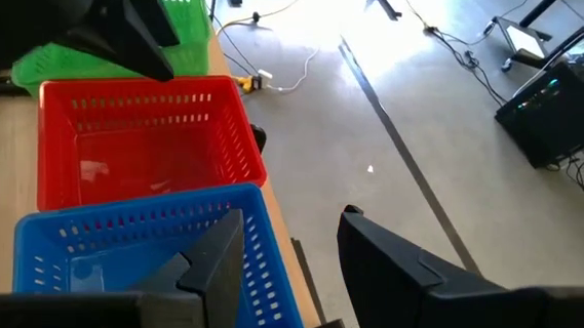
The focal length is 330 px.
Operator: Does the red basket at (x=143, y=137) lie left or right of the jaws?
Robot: left
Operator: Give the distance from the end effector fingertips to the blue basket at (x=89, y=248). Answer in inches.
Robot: approximately 8 in
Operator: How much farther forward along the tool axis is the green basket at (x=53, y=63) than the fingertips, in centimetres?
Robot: approximately 19 cm
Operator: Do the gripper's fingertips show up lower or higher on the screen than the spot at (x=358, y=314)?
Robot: higher
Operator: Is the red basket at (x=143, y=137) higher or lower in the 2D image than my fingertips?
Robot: higher
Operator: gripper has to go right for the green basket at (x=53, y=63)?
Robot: no
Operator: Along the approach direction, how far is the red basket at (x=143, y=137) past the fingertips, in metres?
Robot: approximately 0.22 m
